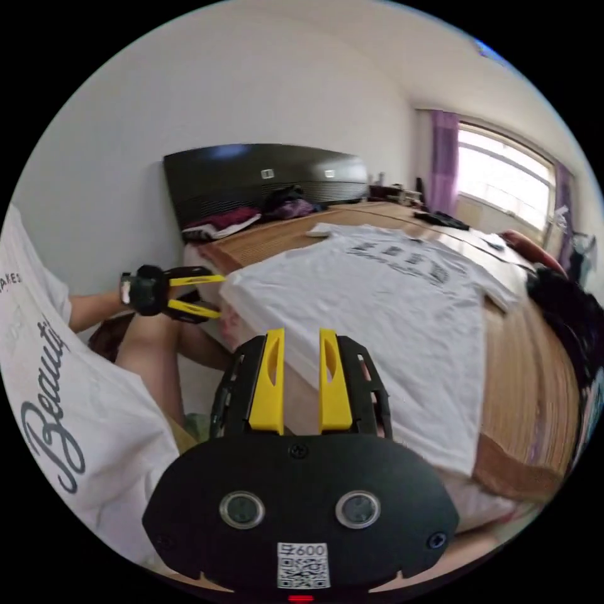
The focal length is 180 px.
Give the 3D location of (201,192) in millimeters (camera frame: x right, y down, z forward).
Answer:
(-958, -1106, 1292)

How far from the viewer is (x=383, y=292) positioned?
514 millimetres

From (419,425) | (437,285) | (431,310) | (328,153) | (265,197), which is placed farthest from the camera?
(328,153)

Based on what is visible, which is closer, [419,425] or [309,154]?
[419,425]

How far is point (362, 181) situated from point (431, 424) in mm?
3589

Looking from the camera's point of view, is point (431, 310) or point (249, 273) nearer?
point (431, 310)

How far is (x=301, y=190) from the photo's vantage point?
5.477 ft

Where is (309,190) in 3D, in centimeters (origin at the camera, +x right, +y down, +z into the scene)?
(9.0, -156.7, 204.0)

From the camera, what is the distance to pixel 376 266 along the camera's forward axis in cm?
64.9

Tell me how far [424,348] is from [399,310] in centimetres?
13.3

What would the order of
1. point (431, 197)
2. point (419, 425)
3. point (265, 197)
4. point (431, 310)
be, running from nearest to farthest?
1. point (419, 425)
2. point (431, 310)
3. point (265, 197)
4. point (431, 197)

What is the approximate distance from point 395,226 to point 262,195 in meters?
1.412

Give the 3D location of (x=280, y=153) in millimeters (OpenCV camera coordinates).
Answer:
(-256, -1863, 1616)

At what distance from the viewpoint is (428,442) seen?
0.196 m

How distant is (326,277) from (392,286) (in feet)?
0.734

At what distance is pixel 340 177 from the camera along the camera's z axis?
90.32 inches

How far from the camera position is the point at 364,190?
271.9cm

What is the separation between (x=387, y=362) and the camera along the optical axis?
329 millimetres

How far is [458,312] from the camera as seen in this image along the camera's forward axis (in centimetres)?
42.4

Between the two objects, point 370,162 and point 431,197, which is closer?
point 370,162

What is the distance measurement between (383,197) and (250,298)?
11.247 ft

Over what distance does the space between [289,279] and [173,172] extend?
5.457 feet

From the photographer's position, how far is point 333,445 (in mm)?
46
